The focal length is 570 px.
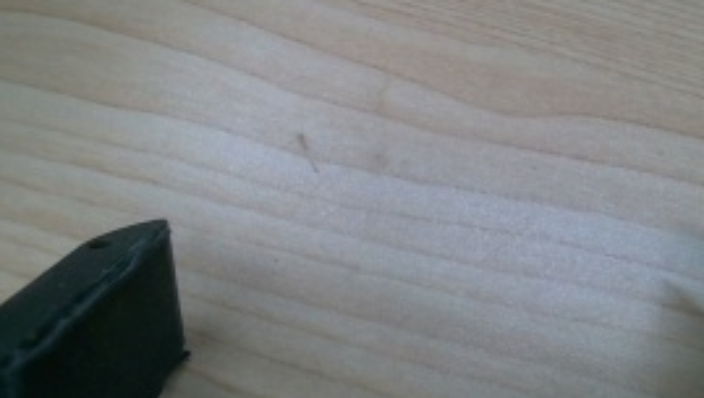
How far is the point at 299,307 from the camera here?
10.0 centimetres

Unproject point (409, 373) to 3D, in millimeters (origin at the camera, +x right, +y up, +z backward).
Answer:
(10, -29, -93)

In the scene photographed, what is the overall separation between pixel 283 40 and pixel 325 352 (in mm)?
70

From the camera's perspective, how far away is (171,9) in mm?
135

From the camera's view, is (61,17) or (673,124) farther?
(61,17)

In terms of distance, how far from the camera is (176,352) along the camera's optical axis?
0.086 m

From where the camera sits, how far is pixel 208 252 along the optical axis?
4.17 inches

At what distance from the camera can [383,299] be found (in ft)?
0.325

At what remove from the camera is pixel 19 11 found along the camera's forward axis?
13.7 cm

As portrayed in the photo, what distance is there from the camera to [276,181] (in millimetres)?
112

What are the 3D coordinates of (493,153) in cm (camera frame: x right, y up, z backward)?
(2.8, 0.9, -11.1)

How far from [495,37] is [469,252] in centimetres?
5.2

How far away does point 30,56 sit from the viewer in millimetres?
131

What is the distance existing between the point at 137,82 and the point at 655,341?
113 millimetres

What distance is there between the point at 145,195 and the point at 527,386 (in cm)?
7.8

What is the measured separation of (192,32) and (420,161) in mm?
61

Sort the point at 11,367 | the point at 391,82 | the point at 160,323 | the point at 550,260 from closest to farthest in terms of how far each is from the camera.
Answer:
the point at 11,367
the point at 160,323
the point at 550,260
the point at 391,82

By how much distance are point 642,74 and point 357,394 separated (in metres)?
0.088

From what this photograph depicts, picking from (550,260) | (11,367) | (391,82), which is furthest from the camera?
(391,82)

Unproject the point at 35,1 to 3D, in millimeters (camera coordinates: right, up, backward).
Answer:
(-74, 46, -139)

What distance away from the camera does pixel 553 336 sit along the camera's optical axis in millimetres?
93

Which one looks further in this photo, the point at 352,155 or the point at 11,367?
the point at 352,155
